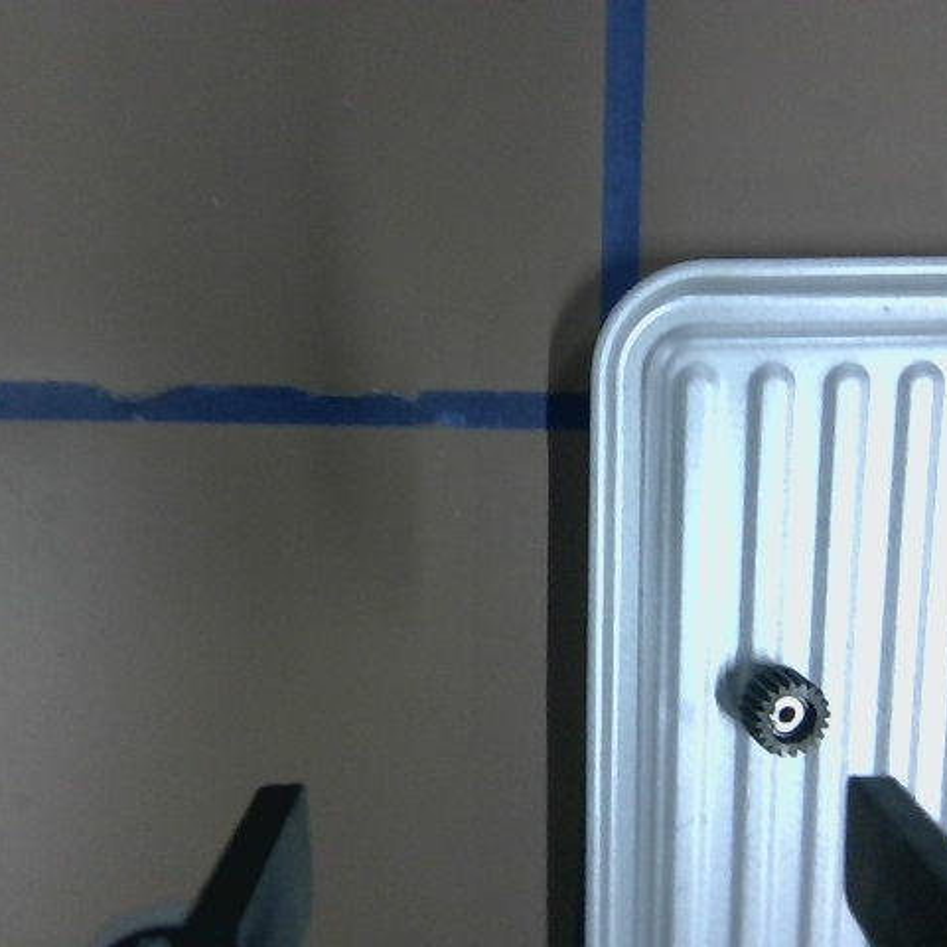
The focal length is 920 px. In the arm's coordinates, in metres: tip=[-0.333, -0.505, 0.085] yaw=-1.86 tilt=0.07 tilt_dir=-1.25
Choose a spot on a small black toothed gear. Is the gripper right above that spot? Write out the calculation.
Small black toothed gear: at (782, 709)
Where the gripper would land: (528, 660)
Error right in the image ≈ 0.068 m
Error up in the image ≈ -0.014 m
Image right, in the arm's axes = (cos(yaw), sin(yaw)) = (cos(-1.86), sin(-1.86)) = (-0.285, -0.958)
Image up, in the arm's axes = (-sin(yaw), cos(yaw)) = (0.958, -0.285)
Move = error right * image right + error up * image up = 0.068 * (-0.285, -0.958) + (-0.014) * (0.958, -0.285) = (-0.033, -0.061) m
New position = tip + move = (-0.333, -0.505) + (-0.033, -0.061) = (-0.366, -0.566) m
Distance to move = sqrt((-0.033)^2 + (-0.061)^2) = 0.069 m
Lined up (within 0.02 m)? 0.069 >= 0.02, so no
